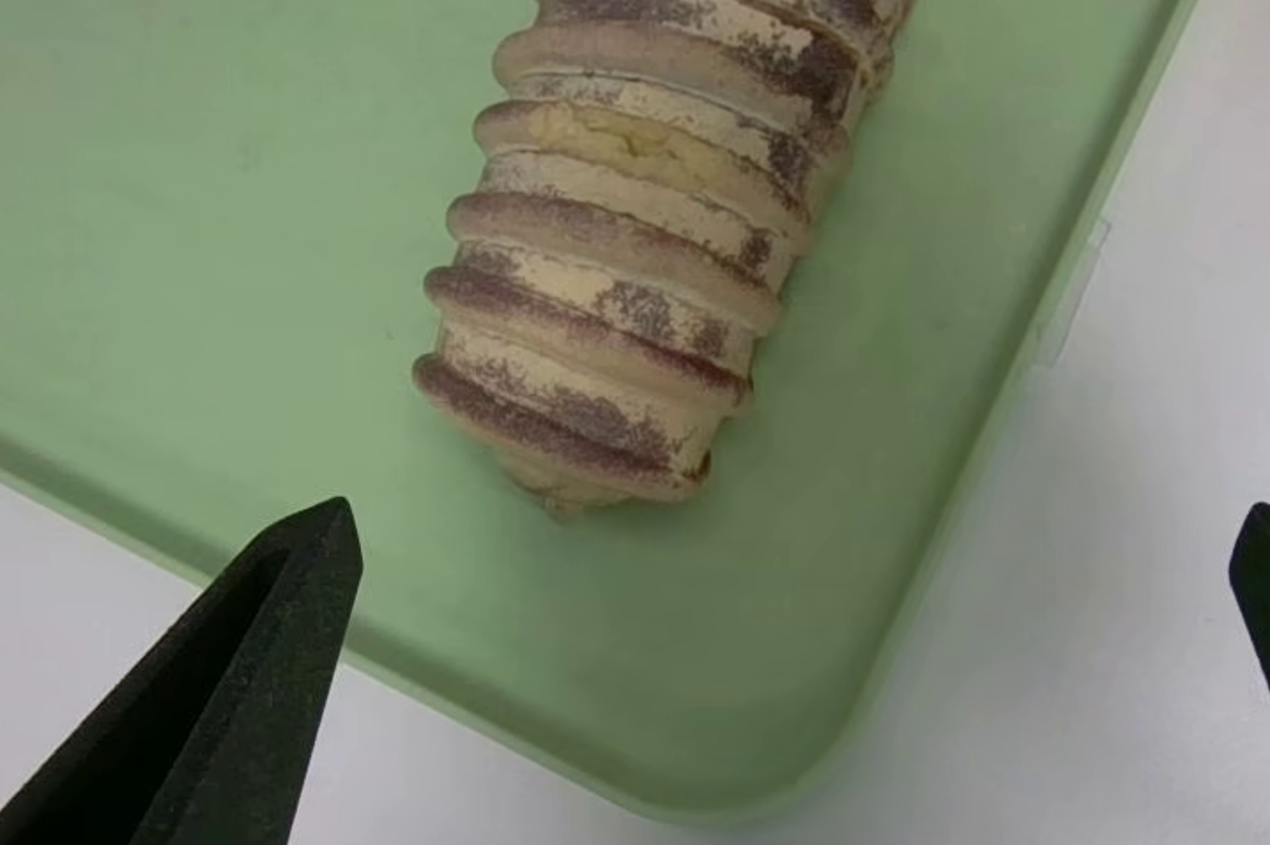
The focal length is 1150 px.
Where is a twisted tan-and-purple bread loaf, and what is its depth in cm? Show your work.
Pixel: (694, 69)
Edge pixels: (478, 141), (802, 253)
Span in the image = √((802 − 478)² + (253 − 141)²) = 343 px
Actual span ≈ 6.2 cm
Depth = focal length × actual span ÷ span in the image = 1150 × 6.2 ÷ 343 = 20.8 cm
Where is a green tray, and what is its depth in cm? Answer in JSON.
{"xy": [41, 184], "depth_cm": 26.7}
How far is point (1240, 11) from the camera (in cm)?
21.9
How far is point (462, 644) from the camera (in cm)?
23.7
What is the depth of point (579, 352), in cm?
19.6
